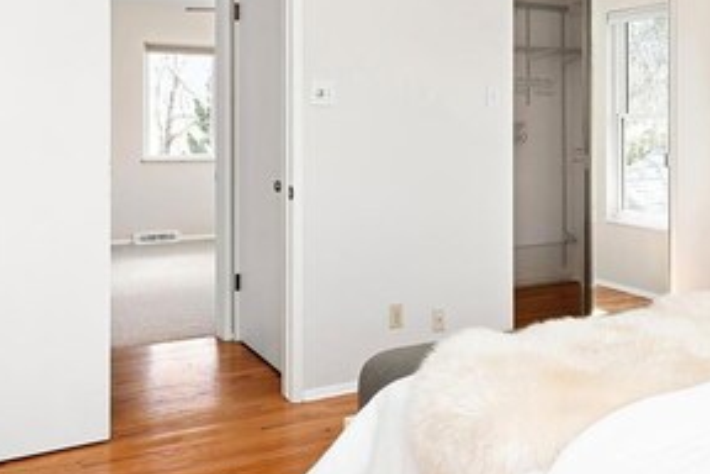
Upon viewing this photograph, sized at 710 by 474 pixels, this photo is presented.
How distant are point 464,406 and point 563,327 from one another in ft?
2.09

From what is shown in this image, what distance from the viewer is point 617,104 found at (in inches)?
243

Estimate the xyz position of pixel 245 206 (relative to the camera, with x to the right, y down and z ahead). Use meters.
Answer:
(-0.60, -0.17, 4.72)

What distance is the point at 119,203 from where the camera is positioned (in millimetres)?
8986

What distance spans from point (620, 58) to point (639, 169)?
811 mm

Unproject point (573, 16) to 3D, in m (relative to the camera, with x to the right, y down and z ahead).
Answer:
(1.24, -1.24, 4.83)

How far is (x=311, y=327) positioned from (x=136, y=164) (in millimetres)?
5796

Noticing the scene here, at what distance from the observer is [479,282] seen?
4223 mm

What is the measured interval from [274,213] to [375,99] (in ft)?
2.50

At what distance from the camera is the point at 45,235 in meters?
3.15

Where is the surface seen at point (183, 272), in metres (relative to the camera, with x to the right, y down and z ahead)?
(-1.45, 0.31, 7.25)

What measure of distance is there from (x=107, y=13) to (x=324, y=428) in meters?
1.82

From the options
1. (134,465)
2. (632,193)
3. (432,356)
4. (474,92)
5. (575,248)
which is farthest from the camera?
(632,193)

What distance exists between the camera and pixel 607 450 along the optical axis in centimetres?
129

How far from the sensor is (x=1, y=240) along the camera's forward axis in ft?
10.1

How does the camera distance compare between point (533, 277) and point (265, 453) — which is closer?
point (265, 453)

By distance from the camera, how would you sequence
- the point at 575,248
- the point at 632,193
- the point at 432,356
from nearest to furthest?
the point at 432,356 → the point at 575,248 → the point at 632,193

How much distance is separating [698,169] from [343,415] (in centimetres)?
280

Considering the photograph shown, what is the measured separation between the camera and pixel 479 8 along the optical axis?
4173mm

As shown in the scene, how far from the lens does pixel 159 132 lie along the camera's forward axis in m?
9.28

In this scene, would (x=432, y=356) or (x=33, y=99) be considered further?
(x=33, y=99)

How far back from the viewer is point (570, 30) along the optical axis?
4831 mm

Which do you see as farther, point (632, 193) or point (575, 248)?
point (632, 193)
